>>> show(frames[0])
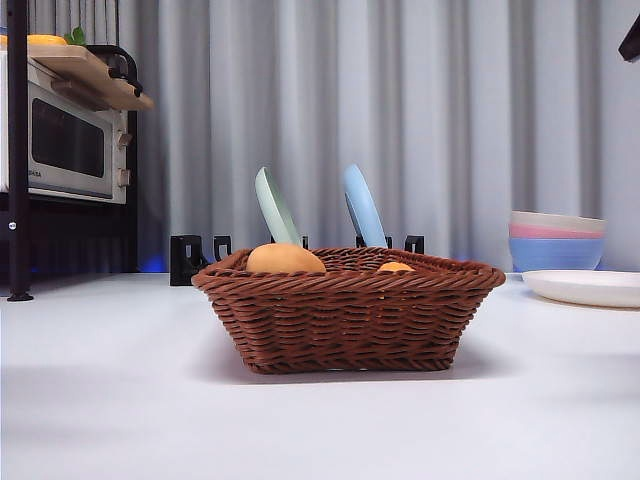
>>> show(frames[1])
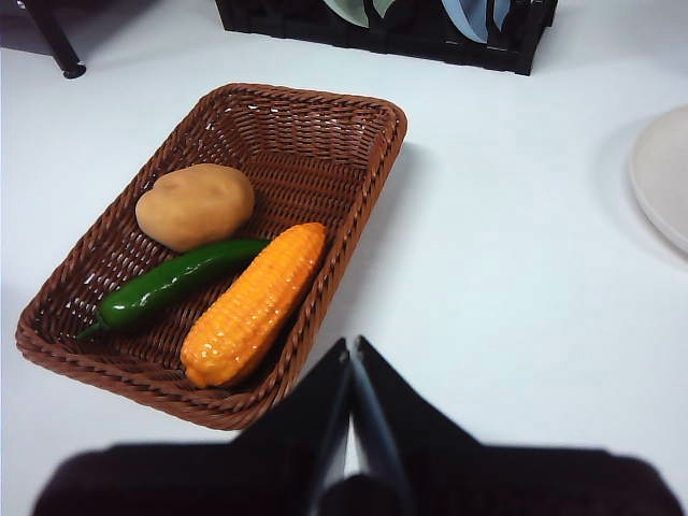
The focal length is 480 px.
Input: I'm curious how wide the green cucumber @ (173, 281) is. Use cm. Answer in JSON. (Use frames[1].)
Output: {"estimate_cm": 2.7}
